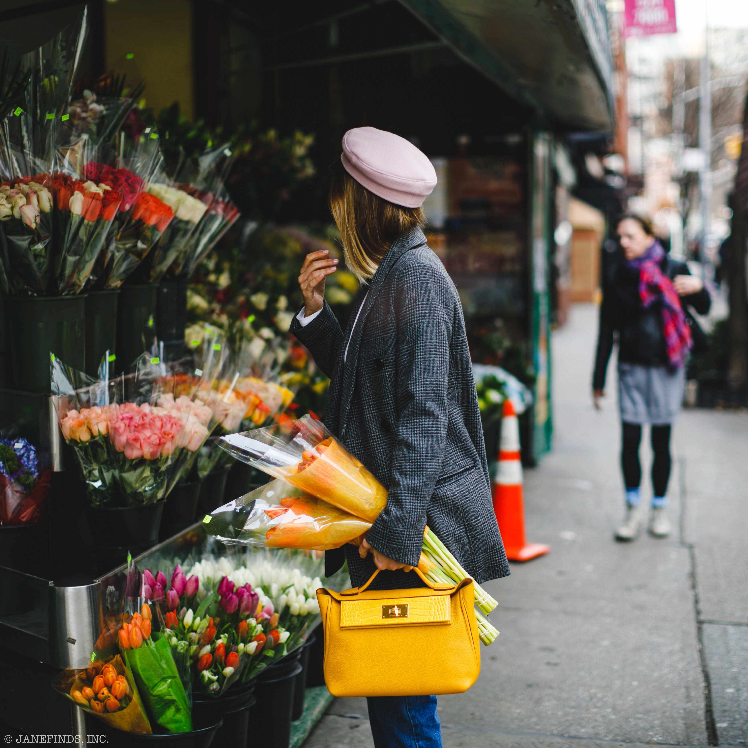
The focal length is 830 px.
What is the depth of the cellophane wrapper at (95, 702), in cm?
228.3
